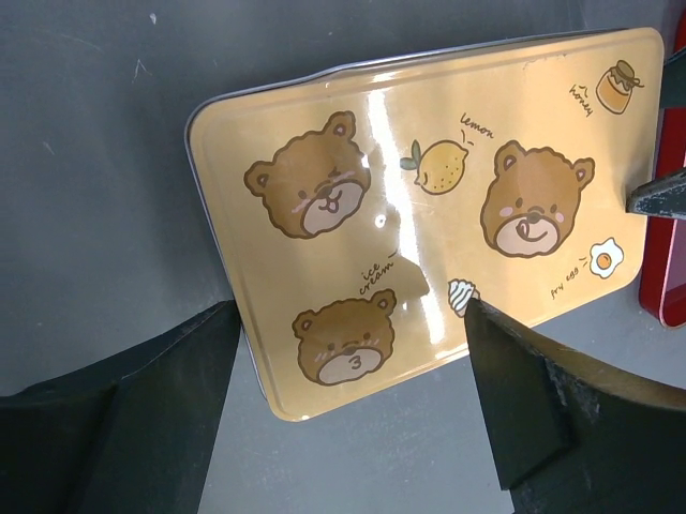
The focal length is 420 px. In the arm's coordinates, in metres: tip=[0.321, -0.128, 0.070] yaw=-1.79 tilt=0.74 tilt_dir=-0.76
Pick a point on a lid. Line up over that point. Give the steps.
Lid: pixel (379, 195)
Going straight down, the gripper lands at: (342, 304)
Offset right in the image ≈ 0.014 m
Offset up in the image ≈ 0.040 m
Image right, in the arm's axes = (cos(yaw), sin(yaw)) = (cos(-1.79), sin(-1.79)) = (-0.217, -0.976)
Image up, in the arm's axes = (-sin(yaw), cos(yaw)) = (0.976, -0.217)
Move = offset right × image right + offset up × image up = 0.014 × (-0.217, -0.976) + 0.040 × (0.976, -0.217) = (0.036, -0.022) m
Target = tip + move = (0.321, -0.128) + (0.036, -0.022) = (0.357, -0.150) m
Length of the move = √(0.036² + (-0.022)²) = 0.042 m
Already lined up (within 0.02 m)? 0.042 ≥ 0.02, so no
